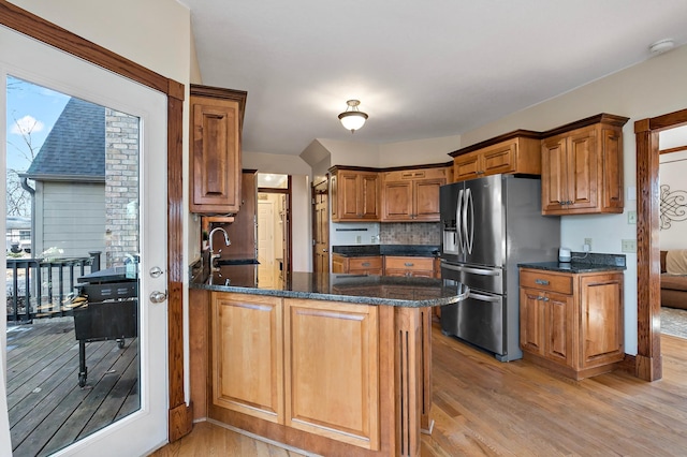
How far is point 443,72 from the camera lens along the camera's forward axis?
310 cm

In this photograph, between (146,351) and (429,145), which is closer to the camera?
(146,351)

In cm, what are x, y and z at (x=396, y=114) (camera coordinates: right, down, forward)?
(63, -136, 421)

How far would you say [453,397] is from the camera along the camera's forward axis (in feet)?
8.29

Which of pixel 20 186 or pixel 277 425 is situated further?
pixel 277 425

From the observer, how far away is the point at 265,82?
10.8 ft

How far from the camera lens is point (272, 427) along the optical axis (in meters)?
1.98

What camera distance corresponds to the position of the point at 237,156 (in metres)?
2.32

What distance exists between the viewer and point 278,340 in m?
1.93

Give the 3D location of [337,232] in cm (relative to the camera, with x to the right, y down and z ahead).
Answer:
(-9, 6, 546)

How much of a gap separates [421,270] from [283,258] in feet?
9.73

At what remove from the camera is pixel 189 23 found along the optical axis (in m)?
2.18

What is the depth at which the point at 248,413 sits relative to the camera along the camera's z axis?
2.04m

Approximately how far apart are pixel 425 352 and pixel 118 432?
1.63 metres

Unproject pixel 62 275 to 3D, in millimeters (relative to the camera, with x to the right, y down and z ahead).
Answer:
(-1231, 205, 1554)

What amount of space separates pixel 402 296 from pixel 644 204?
2.47 m

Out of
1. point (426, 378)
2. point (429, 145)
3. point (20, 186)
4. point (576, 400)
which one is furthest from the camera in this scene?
point (429, 145)

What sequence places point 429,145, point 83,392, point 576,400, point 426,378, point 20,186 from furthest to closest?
point 429,145 > point 576,400 > point 426,378 > point 83,392 > point 20,186

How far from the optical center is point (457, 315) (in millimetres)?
3777

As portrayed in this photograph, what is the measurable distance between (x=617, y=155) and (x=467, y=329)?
206 centimetres

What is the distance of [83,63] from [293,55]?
60.9 inches

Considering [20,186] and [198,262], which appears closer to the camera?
[20,186]

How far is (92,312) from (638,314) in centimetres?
383
